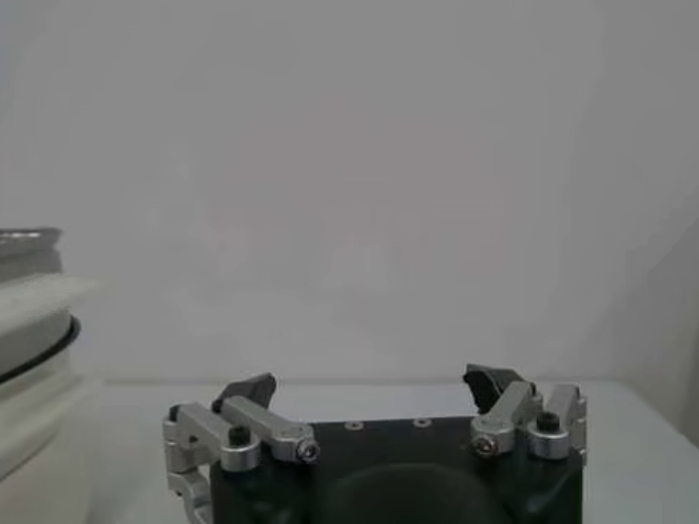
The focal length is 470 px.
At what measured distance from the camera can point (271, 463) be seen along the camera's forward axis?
14.4 centimetres

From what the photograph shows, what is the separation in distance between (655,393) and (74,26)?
0.795 meters

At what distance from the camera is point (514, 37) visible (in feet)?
1.599

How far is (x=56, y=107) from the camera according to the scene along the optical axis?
0.549m

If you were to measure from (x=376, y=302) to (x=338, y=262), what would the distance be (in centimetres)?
6.6

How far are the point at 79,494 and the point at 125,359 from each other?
29.5 cm

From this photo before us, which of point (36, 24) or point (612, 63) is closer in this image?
point (612, 63)

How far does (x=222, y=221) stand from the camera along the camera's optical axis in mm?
560

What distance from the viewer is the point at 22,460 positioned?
278 millimetres

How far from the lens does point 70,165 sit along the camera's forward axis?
56.2 centimetres

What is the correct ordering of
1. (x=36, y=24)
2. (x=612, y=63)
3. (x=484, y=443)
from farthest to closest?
(x=36, y=24) → (x=612, y=63) → (x=484, y=443)

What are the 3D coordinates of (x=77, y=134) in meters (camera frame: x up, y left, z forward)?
(0.151, 0.323, 0.554)

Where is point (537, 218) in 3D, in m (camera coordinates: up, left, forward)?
(0.048, -0.209, 0.523)

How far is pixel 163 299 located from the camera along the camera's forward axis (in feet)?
1.927

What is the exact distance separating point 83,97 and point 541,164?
52.7cm

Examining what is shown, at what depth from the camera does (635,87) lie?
486 mm

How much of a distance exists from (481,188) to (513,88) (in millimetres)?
108

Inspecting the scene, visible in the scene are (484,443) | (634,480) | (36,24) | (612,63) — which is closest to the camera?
(484,443)

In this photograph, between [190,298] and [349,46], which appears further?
[190,298]

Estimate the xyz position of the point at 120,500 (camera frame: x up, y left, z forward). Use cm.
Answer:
(-19.6, 18.9, 37.8)

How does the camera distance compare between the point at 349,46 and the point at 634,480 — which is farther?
the point at 349,46

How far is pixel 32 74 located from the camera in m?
0.544

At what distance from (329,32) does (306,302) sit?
0.304 m
